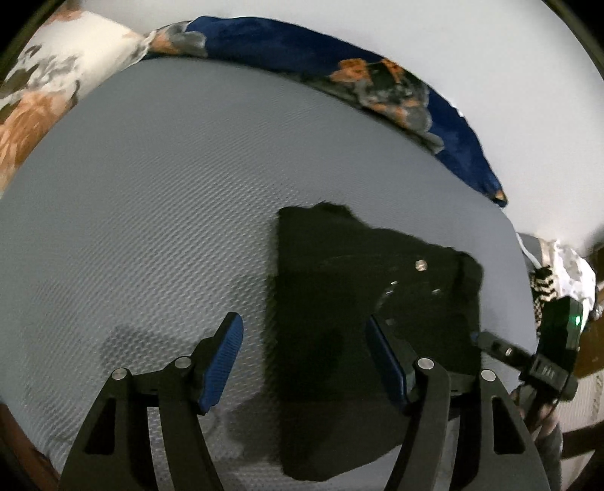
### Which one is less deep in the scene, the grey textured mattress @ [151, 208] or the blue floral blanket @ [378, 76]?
grey textured mattress

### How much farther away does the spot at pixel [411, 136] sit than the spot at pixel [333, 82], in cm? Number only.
8.1

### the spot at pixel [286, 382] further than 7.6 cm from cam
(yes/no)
Yes

